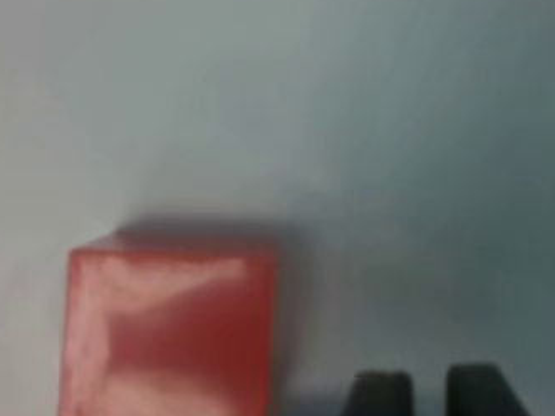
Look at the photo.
point x=22, y=361 distance to camera	9.6in.
point x=24, y=133 range from camera	9.4in.
point x=554, y=210 z distance from camera	9.3in.
distance camera to point x=299, y=14	9.2in.
point x=46, y=61 depth estimate	9.3in.
